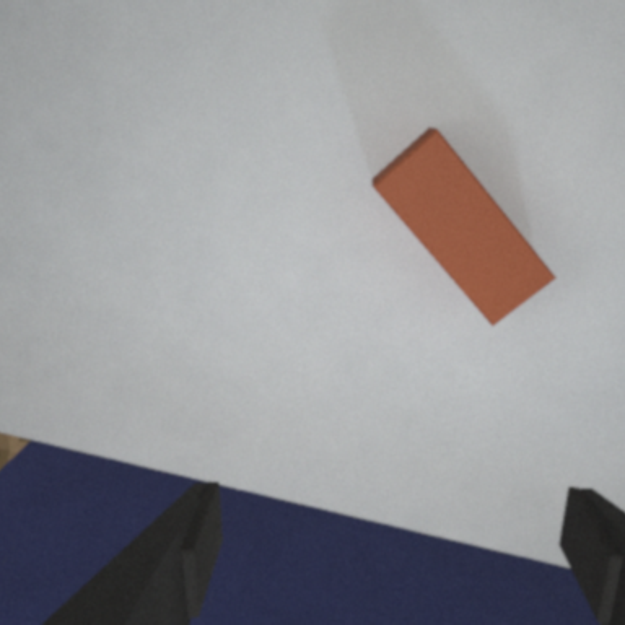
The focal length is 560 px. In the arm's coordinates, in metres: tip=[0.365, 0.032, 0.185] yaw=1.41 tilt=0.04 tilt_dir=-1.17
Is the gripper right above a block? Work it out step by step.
Block: at (463, 227)
Going straight down, the gripper lands at: (377, 254)
Offset right in the image ≈ 0.043 m
Offset up in the image ≈ 0.025 m
Image right, in the arm's axes = (cos(yaw), sin(yaw)) = (cos(1.41), sin(1.41)) = (0.160, 0.987)
Image up, in the arm's axes = (-sin(yaw), cos(yaw)) = (-0.987, 0.160)
Move = offset right · image right + offset up · image up = 0.043 · (0.160, 0.987) + 0.025 · (-0.987, 0.160) = (-0.018, 0.046) m
New position = tip + move = (0.365, 0.032) + (-0.018, 0.046) = (0.347, 0.078) m
Distance to move = √((-0.018)² + 0.046²) = 0.049 m
Lined up (within 0.02 m)? 0.049 ≥ 0.02, so no
